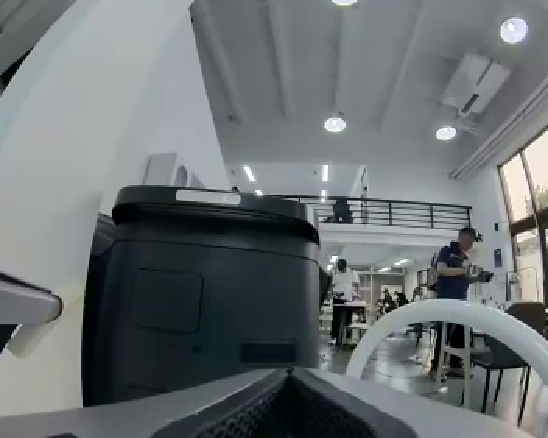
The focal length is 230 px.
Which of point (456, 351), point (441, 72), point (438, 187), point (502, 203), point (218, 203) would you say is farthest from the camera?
point (438, 187)

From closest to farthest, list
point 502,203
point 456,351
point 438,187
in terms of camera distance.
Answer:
point 456,351 < point 502,203 < point 438,187

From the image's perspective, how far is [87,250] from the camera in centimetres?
42.3

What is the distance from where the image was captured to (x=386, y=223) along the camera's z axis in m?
5.726

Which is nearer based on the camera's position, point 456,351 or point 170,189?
point 170,189

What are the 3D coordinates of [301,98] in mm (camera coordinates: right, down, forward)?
(595, -2776, 5235)

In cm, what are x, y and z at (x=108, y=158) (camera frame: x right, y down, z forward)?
(-37.4, -14.7, 48.1)

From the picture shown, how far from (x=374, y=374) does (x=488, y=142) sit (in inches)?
219.62

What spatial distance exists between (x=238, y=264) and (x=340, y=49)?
4.906m

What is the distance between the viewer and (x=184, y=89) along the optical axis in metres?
2.514

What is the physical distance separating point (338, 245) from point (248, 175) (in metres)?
3.099

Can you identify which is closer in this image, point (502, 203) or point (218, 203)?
point (218, 203)

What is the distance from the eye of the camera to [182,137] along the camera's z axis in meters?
2.550

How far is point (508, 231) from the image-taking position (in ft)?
13.074

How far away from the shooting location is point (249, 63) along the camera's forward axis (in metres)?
4.593

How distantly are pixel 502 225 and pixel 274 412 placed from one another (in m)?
6.701

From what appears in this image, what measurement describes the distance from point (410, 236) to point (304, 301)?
6020 millimetres

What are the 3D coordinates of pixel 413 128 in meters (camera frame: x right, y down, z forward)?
(3.459, -2.388, 5.334)

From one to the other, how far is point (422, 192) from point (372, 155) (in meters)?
1.705

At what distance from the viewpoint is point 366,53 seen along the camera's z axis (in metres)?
3.870

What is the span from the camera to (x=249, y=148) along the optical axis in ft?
20.306

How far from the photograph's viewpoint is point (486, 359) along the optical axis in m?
1.006

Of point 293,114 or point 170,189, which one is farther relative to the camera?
point 293,114
